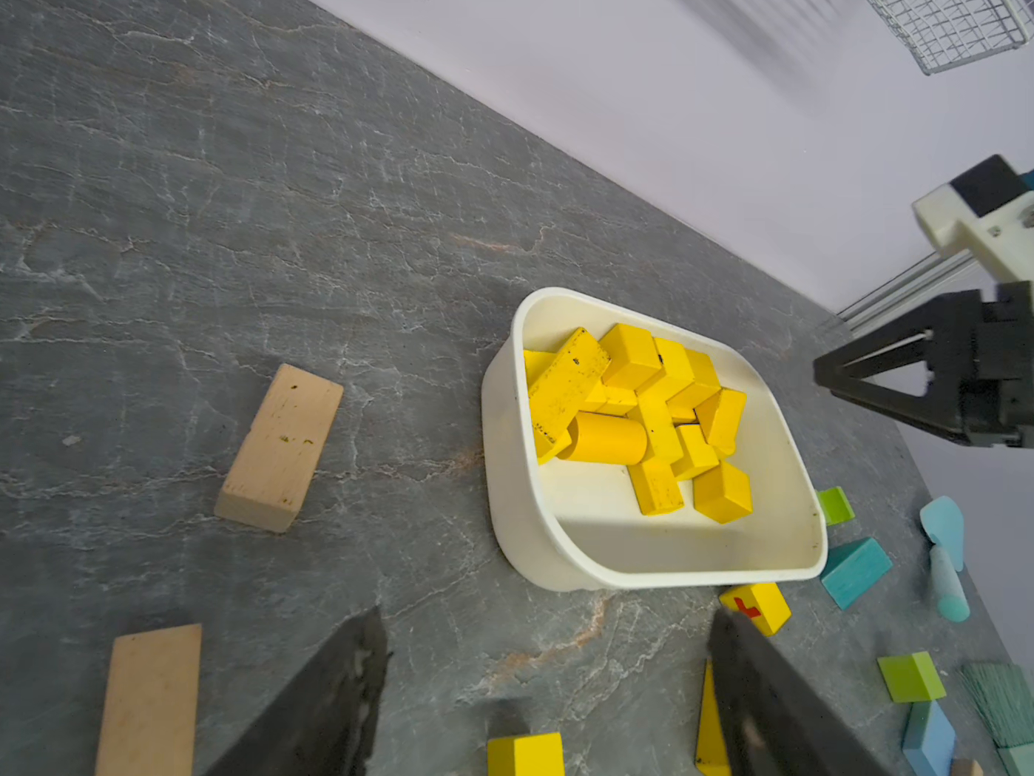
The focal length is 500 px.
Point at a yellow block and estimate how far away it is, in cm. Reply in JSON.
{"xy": [526, 760], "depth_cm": 20.6}
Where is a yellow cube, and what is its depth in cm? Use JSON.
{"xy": [759, 600], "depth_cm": 32.8}
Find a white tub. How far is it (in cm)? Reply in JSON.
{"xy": [680, 544], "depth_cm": 34.7}
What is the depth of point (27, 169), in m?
0.233
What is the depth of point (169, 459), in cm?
21.0
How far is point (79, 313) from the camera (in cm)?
21.7
